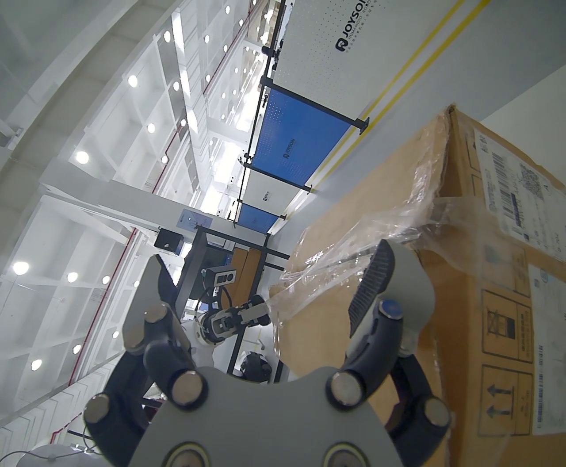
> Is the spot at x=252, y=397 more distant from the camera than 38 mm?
Yes
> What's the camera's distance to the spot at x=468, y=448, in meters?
About 0.076 m from the camera.
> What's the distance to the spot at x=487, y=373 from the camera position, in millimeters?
It's roughly 86 mm from the lens.
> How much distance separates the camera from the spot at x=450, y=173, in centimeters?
About 11.9 cm.
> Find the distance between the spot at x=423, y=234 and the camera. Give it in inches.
Around 4.5 in.
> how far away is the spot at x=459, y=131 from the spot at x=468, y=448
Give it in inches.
Estimated: 6.6 in.
